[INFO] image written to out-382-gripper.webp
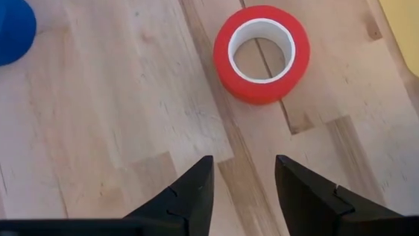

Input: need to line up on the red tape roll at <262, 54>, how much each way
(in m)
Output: right 0.015; up 0.044
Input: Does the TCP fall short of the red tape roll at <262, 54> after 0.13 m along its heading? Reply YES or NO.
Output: NO
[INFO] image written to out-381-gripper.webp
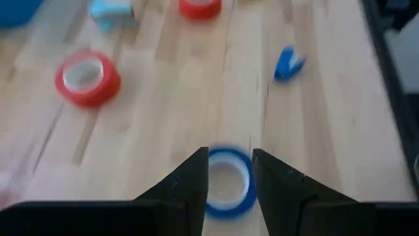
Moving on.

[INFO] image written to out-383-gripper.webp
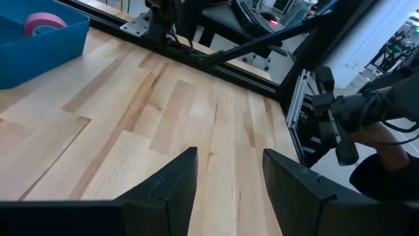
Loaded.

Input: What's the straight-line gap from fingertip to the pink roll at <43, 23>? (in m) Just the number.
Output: 0.389
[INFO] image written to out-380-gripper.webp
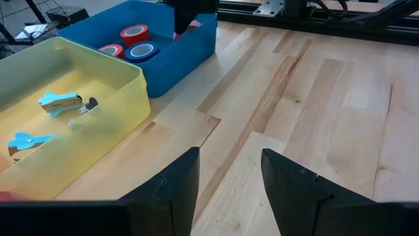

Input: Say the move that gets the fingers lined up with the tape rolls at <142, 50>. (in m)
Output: left 0.140; up 0.042
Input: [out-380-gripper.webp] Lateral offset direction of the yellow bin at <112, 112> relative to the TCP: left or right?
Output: left
